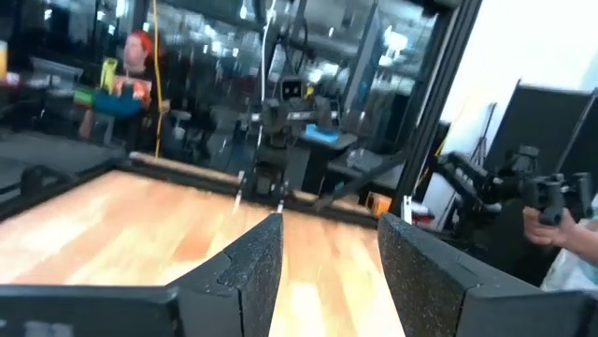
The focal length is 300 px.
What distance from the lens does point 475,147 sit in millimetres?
3079

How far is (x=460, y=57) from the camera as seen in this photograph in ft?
2.417

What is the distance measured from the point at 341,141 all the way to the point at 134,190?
2.996ft

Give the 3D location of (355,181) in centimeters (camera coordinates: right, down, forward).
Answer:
(14.2, 2.5, 80.4)

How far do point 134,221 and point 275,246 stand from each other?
56.0cm

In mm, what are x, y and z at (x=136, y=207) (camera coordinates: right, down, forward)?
(-331, 71, 604)

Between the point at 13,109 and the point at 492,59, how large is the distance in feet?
15.912

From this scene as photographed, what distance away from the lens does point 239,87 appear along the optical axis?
3.162m

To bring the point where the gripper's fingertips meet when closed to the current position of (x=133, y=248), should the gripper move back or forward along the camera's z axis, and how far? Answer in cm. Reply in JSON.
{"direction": "forward", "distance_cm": 36.9}

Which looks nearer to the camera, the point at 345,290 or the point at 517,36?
the point at 345,290

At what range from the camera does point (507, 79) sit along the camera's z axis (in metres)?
2.902

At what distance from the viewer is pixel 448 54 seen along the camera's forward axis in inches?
28.98

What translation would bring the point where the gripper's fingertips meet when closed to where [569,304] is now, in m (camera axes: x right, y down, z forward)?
(0.024, -0.002, -0.072)

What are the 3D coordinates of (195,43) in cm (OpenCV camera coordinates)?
(-104.5, -126.1, 296.4)

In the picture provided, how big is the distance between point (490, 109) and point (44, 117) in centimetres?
457.5

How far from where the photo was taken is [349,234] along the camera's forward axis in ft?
2.491

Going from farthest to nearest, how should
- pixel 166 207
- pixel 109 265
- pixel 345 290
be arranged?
pixel 166 207
pixel 345 290
pixel 109 265

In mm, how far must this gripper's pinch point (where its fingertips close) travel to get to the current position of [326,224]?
680

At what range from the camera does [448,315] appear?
6.4cm

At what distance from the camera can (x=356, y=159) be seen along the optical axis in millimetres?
1259

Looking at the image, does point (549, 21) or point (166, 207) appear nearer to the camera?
point (166, 207)

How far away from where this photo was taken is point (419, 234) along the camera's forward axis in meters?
0.086

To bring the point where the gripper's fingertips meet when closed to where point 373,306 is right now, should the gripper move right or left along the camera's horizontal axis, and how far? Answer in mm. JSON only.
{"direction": "right", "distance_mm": 108}

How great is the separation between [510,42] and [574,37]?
0.501 meters

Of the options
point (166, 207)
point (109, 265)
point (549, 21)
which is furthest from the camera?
point (549, 21)

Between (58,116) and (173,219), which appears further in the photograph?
(58,116)

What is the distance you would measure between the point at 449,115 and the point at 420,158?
2659 millimetres
